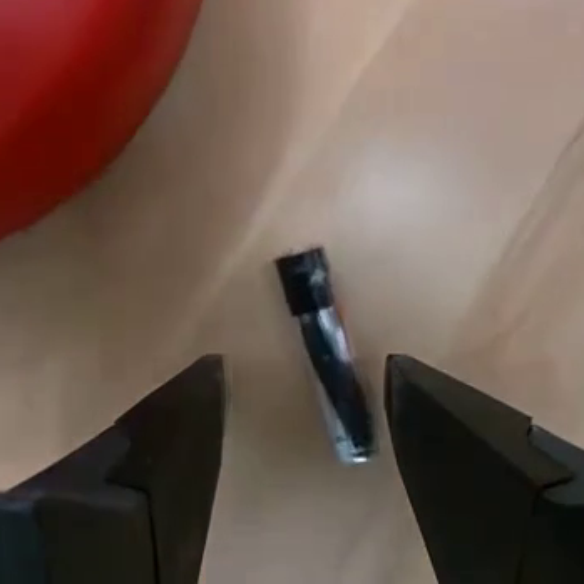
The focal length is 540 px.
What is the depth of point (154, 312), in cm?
10.9
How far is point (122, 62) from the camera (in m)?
0.09
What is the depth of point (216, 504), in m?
0.11
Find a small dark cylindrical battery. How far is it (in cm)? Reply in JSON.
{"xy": [328, 358], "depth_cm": 10.7}
